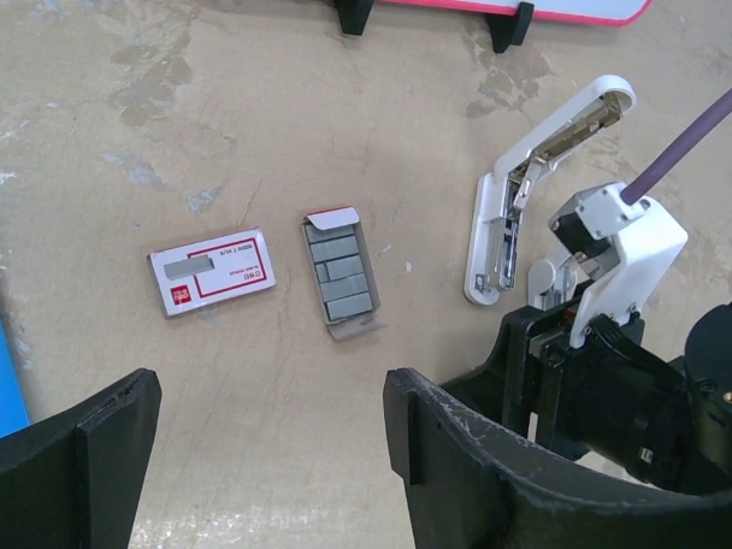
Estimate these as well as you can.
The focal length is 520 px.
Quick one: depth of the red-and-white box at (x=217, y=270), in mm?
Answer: 303
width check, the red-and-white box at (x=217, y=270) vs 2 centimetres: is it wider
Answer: yes
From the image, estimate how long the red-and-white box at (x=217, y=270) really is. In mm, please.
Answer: 67
